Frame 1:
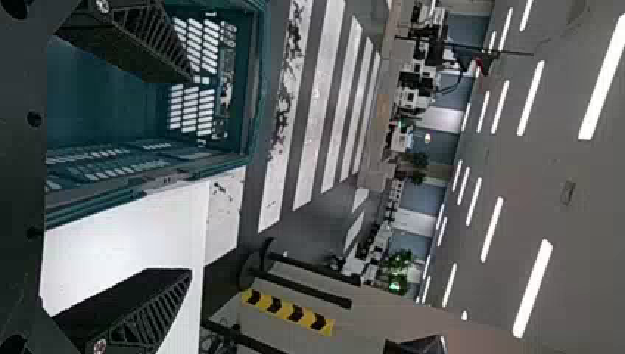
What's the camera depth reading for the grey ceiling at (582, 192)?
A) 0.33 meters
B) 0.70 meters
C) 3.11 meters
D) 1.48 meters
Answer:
C) 3.11 meters
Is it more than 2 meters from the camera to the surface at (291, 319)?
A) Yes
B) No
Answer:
A) Yes
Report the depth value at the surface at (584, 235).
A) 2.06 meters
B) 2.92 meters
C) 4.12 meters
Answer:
B) 2.92 meters
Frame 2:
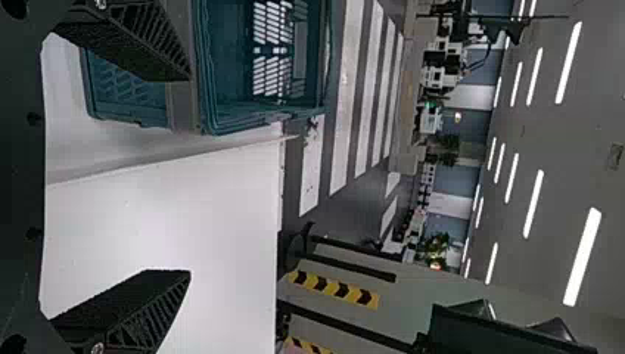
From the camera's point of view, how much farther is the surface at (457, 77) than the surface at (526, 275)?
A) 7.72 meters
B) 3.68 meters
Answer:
B) 3.68 meters
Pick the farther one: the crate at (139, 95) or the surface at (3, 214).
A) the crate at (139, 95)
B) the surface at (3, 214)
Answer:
A) the crate at (139, 95)
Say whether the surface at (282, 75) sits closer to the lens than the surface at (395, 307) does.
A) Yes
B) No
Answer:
A) Yes
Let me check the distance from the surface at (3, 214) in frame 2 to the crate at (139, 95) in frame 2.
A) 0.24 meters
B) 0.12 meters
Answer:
A) 0.24 meters
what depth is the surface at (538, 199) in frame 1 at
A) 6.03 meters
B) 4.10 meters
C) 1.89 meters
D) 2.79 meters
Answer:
B) 4.10 meters
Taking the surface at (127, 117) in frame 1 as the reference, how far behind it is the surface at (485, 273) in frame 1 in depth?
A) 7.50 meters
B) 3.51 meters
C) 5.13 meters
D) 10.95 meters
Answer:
C) 5.13 meters
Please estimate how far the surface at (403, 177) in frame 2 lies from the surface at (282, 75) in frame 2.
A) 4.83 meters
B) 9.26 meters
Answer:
B) 9.26 meters
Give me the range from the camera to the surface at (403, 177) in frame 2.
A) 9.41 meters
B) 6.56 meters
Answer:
A) 9.41 meters
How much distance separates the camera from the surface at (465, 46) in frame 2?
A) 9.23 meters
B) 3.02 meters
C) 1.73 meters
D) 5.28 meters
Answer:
A) 9.23 meters
